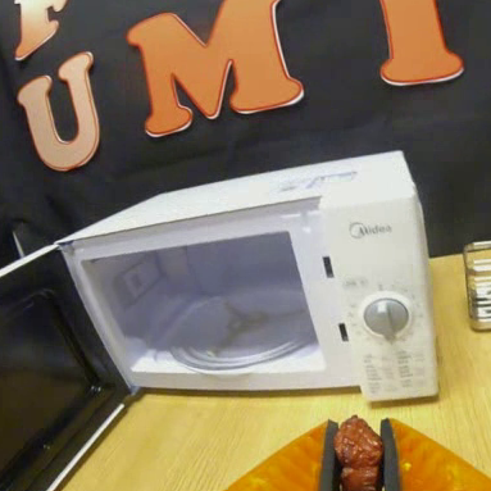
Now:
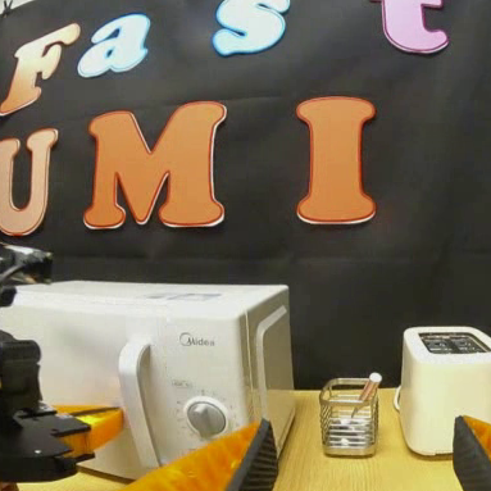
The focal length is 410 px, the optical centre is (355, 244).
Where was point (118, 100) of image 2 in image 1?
[152, 6]
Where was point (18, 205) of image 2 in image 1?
[66, 137]
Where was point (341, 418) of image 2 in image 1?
[483, 288]
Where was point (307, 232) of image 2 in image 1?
[394, 96]
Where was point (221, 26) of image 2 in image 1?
out of view
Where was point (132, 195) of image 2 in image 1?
[195, 91]
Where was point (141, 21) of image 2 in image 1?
out of view
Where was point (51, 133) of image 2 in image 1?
[85, 57]
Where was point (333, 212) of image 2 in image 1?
[420, 71]
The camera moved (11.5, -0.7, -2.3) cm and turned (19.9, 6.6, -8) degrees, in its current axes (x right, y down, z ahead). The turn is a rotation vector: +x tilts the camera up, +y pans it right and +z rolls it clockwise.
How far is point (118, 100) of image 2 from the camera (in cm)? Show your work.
Match in image 1: (152, 6)
Lens distortion: too large to triangulate
Depth by eye: about 82.8 cm
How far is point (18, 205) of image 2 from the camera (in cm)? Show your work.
Match in image 1: (66, 137)
Lens distortion: too large to triangulate
Depth by eye: about 81.9 cm
